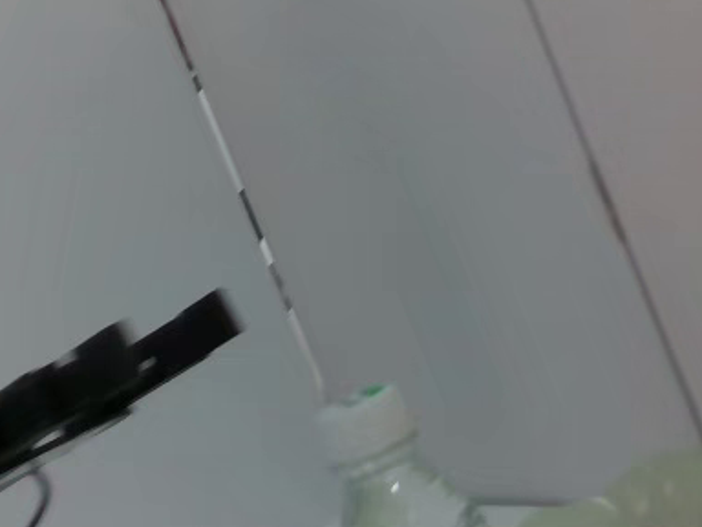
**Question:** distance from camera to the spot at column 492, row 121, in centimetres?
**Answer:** approx. 70.6 cm

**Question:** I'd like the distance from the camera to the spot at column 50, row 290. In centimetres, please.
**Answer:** approx. 88.8 cm

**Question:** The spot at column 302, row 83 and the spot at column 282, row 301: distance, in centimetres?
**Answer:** approx. 21.7 cm

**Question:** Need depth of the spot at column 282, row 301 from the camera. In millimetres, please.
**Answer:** approx. 983 mm

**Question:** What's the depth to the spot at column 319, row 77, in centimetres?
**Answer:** approx. 83.5 cm

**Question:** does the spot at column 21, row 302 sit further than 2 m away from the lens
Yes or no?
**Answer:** no

